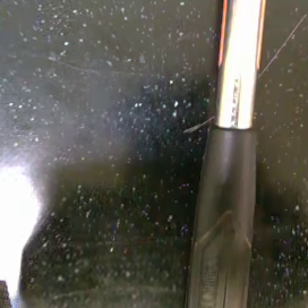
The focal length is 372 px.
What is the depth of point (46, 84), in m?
0.103
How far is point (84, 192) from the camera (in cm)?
10.7
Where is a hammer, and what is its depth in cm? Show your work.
Position in the image: (228, 192)
Endpoints: (203, 164), (255, 171)
Apparent span = sqrt((255 - 203)^2 + (171 - 164)^2) = 52 px
Physical span: about 1.4 cm
Distance = focal length * physical span / apparent span = 372 * 1.4 / 52 = 10.0 cm
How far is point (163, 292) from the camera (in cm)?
11.1
